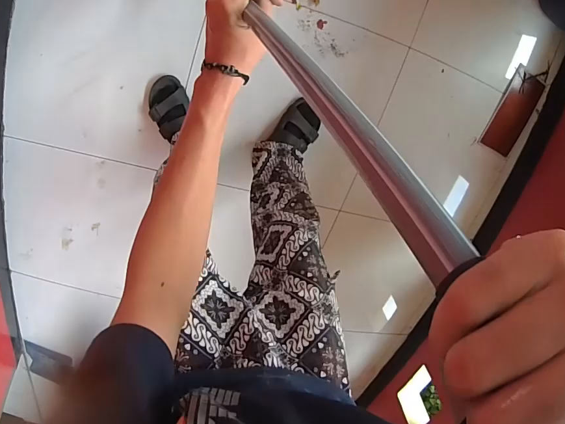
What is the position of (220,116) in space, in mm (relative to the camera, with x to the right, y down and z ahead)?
(-63, -97, 395)

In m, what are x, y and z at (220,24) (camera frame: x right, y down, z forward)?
(-0.063, -0.191, 0.373)

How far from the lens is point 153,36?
3.218 feet

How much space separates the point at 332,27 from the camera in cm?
105.5

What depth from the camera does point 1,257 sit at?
1.252 meters

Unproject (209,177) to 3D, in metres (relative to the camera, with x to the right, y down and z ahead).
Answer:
(-0.075, -0.035, 0.404)

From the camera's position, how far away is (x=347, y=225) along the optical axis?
1.405m

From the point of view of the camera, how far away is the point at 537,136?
1.297 m

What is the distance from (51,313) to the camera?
58.90 inches

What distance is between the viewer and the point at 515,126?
4.297ft

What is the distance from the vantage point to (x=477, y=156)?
135.5 centimetres

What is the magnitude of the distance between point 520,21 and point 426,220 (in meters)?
1.411

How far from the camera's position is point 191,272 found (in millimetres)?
393

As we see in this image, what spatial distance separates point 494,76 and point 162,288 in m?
1.318
